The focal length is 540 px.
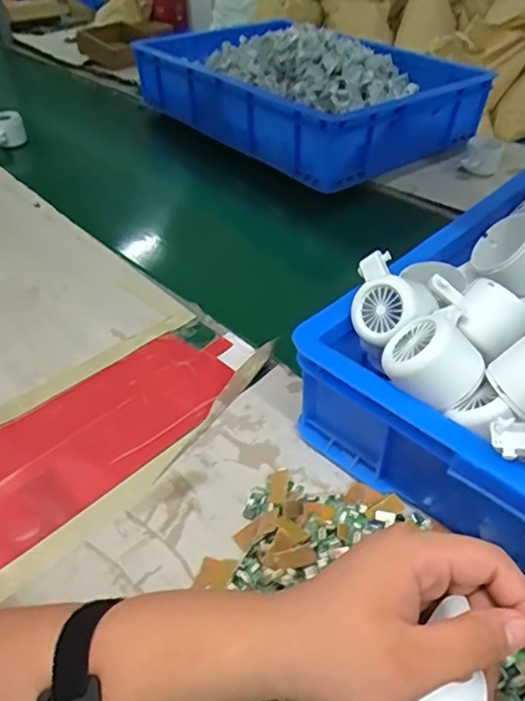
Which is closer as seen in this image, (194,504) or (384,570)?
(384,570)

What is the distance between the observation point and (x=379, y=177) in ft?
2.830

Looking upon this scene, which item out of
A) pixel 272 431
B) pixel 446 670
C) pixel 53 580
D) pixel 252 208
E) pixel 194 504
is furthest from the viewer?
pixel 252 208

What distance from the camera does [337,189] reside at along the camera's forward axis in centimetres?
83.8

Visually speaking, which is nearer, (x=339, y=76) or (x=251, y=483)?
(x=251, y=483)

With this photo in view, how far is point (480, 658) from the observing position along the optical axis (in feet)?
0.786

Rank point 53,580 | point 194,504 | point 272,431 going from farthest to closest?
point 272,431 > point 194,504 > point 53,580

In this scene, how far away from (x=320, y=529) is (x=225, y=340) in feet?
0.824

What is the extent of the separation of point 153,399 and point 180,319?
12.4cm

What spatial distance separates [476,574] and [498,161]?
2.669 feet

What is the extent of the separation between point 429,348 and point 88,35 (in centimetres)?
121.0

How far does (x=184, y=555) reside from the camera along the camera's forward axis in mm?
417

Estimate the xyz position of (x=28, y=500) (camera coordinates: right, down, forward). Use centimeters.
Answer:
(-20.1, 12.9, 46.0)

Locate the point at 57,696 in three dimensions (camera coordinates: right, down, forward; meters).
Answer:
(-0.106, 0.178, 0.276)

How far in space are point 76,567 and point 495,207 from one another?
532 millimetres

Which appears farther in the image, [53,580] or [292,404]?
[292,404]

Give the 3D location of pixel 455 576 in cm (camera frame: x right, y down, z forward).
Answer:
(9.5, 11.1, 26.4)

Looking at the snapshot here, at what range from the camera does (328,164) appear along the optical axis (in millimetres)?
821

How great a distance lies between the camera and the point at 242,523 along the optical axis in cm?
43.6

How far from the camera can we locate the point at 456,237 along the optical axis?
0.535m

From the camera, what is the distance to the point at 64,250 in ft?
2.422

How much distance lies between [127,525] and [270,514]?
0.384 feet

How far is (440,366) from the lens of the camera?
0.356m
